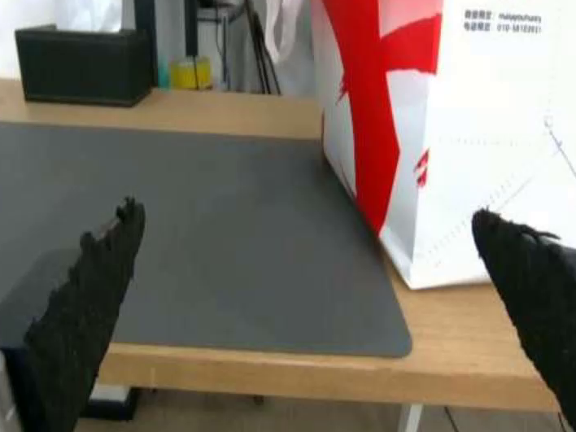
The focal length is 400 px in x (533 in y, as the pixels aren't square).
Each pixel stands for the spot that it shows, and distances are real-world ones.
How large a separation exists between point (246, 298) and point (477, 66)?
0.705 feet

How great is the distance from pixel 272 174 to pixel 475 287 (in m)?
0.263

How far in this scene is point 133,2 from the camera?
39.34 inches

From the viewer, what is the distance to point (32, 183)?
17.84 inches

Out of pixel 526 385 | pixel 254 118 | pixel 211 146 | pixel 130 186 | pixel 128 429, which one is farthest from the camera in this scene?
pixel 128 429

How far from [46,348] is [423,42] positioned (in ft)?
0.866

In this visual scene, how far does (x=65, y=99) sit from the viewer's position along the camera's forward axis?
70.0 centimetres

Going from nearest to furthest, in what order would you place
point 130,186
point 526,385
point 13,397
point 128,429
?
point 13,397 → point 526,385 → point 130,186 → point 128,429

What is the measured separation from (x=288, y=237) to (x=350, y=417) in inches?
41.96

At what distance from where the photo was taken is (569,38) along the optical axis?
27.6 cm

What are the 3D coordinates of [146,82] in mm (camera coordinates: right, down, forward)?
(-288, -203, 785)

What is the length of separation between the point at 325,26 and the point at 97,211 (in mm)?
280

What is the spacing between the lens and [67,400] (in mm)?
83

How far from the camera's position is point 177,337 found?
0.283 metres

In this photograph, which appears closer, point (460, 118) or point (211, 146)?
point (460, 118)

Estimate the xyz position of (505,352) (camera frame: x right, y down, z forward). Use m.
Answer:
(0.155, 0.073, 0.281)

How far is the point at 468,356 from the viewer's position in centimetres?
27.5

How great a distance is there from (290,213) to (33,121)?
0.463m

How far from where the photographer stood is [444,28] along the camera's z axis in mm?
265

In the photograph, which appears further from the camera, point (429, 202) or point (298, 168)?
point (298, 168)

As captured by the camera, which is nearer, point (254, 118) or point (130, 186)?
point (130, 186)

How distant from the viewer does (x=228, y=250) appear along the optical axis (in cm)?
37.4

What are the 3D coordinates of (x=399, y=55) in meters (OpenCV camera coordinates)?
(0.081, -0.088, 0.287)
